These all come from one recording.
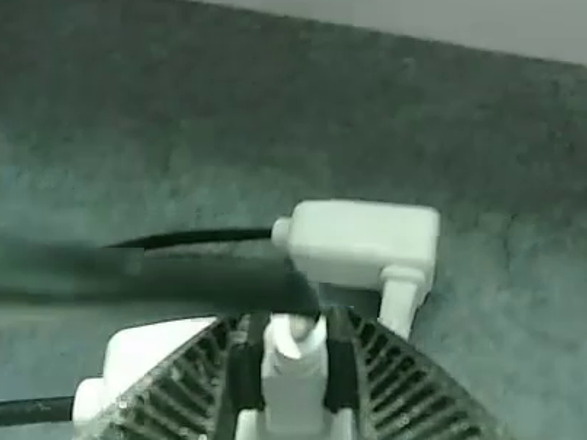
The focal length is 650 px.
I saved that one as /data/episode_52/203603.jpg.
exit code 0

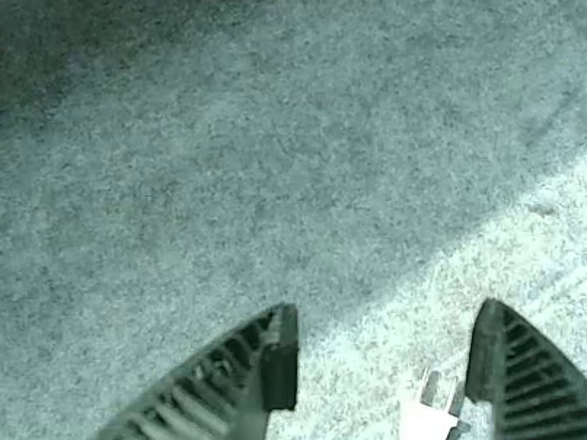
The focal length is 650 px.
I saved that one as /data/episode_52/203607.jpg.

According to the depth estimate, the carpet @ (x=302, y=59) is 32.2 cm from the camera.
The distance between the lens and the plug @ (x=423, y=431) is 26.4 cm.
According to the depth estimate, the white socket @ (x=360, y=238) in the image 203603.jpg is 21.8 cm from the camera.
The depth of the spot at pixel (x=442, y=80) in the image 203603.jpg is 28.2 cm.
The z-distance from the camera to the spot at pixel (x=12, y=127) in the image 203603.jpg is 29.5 cm.
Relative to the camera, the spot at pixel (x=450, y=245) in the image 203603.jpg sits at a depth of 24.0 cm.
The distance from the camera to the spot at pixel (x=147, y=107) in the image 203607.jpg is 32.0 cm.
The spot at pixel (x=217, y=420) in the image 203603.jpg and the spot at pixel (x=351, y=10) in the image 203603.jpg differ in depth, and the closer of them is the spot at pixel (x=217, y=420) in the image 203603.jpg.
